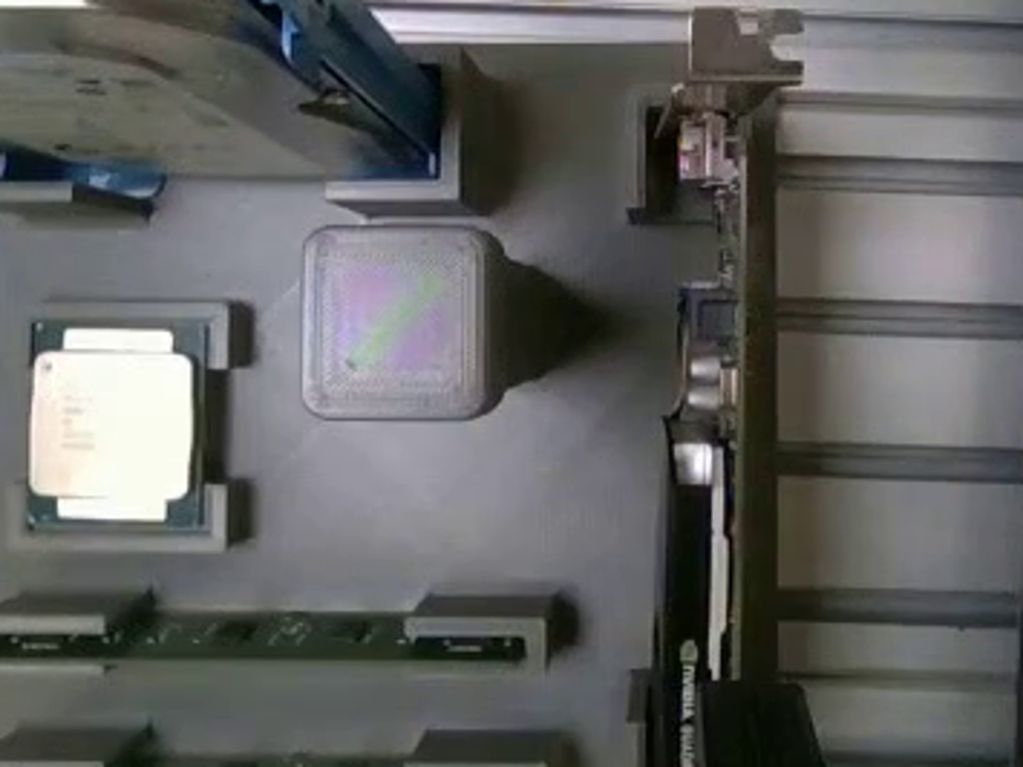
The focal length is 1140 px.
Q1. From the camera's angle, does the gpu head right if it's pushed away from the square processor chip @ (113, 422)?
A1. Yes.

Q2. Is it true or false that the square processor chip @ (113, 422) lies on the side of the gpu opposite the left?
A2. False.

